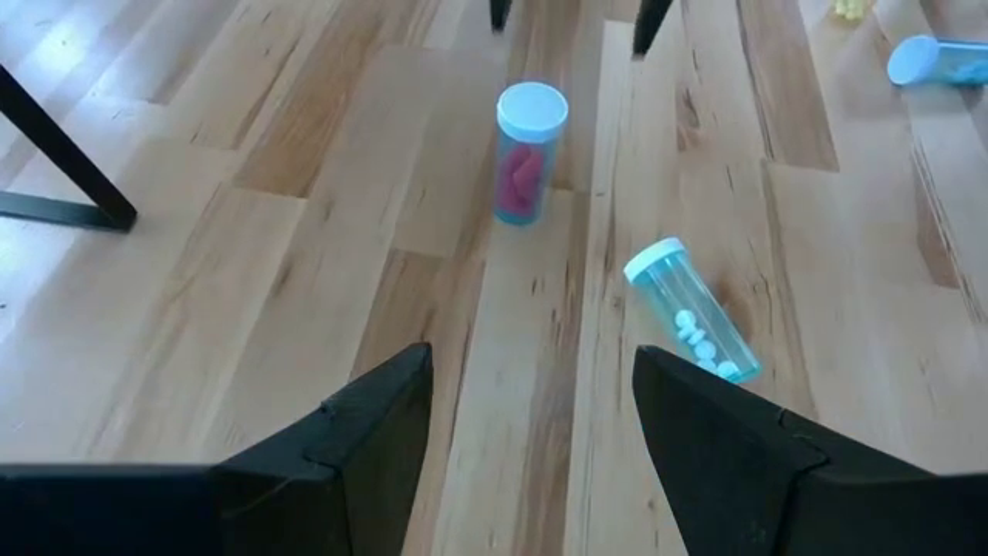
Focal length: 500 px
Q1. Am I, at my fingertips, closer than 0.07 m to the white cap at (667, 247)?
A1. no

